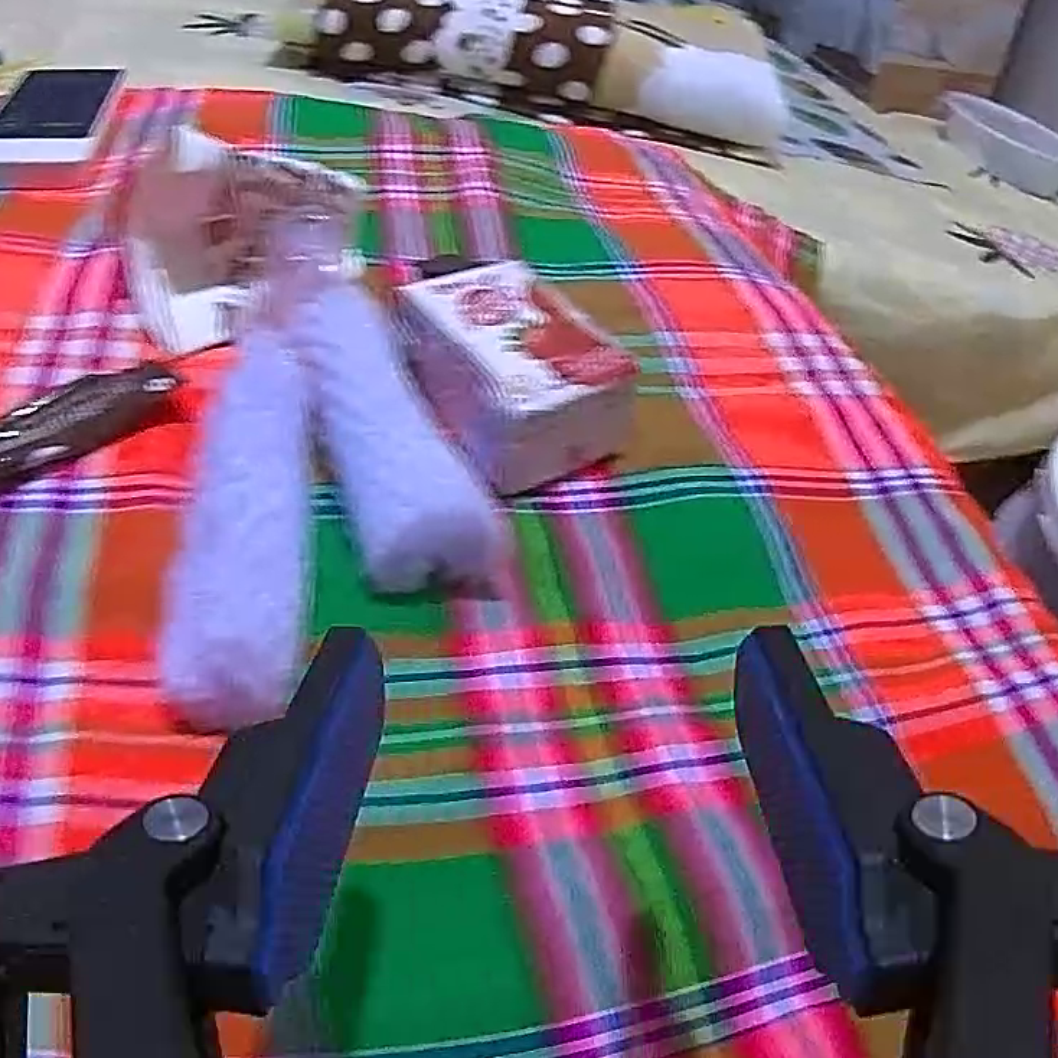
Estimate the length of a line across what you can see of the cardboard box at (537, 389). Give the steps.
Physical span ≈ 7.8 cm
Edge pixels: (462, 271), (585, 465)
Span in the image = √((585 - 462)² + (465 - 271)²) = 230 px
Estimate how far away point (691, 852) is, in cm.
18.2
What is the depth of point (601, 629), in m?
0.24
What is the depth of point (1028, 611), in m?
0.28
